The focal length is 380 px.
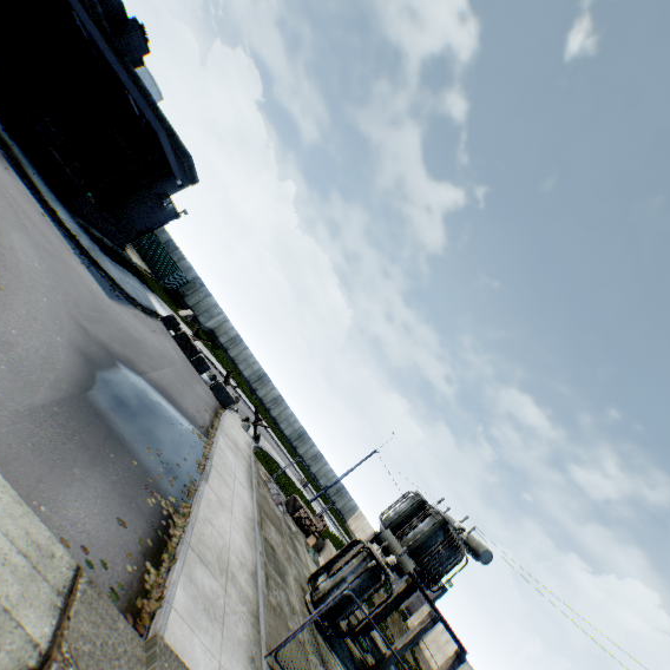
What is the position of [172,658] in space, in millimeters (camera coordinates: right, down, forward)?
(-2285, 4565, 5188)

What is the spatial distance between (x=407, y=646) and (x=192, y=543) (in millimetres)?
10898

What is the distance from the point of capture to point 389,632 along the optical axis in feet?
87.5

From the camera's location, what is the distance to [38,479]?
5555 mm

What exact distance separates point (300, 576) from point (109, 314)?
1256 centimetres

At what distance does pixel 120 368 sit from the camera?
11.9 metres

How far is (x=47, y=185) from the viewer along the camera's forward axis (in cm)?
1851

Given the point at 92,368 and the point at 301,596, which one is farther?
the point at 301,596

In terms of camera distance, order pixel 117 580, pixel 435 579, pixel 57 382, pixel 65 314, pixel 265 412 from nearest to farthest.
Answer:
pixel 117 580 → pixel 57 382 → pixel 65 314 → pixel 435 579 → pixel 265 412

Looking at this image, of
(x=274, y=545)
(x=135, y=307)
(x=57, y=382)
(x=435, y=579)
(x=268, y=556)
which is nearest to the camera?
(x=57, y=382)

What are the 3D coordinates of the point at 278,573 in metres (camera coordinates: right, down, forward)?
(-1.87, 7.95, 12.26)

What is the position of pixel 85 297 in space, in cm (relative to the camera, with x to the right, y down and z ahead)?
(-861, -124, 1330)

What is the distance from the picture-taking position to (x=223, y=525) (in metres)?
10.5

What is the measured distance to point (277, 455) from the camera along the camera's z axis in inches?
1363

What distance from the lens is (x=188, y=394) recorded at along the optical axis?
18139mm

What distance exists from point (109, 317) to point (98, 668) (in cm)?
1285

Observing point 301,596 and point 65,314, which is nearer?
point 65,314

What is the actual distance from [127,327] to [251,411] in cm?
2647

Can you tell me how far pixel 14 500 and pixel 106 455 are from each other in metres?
3.01

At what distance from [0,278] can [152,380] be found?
21.1 feet

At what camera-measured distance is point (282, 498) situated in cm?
2226

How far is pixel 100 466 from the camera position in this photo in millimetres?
7271

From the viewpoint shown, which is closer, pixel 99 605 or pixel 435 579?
pixel 99 605
